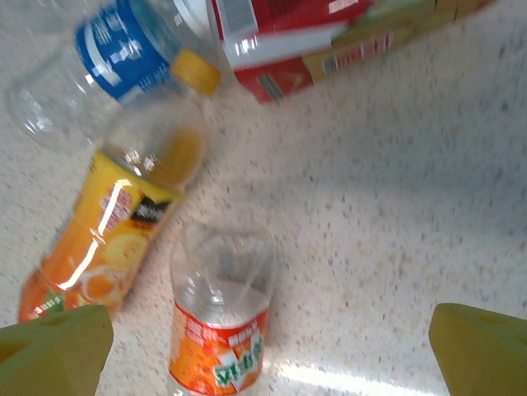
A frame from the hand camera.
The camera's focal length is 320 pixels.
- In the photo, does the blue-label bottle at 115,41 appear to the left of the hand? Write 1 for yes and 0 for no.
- 1
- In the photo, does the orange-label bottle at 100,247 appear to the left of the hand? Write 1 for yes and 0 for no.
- 1
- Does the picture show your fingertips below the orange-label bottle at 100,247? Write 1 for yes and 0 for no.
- 1
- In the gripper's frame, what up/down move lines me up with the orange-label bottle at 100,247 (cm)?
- down by 3.9 cm
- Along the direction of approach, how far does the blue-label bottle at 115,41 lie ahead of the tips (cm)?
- 14.6 cm
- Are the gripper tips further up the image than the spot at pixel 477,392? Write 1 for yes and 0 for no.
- 1
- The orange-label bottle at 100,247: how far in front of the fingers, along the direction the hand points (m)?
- 0.093 m
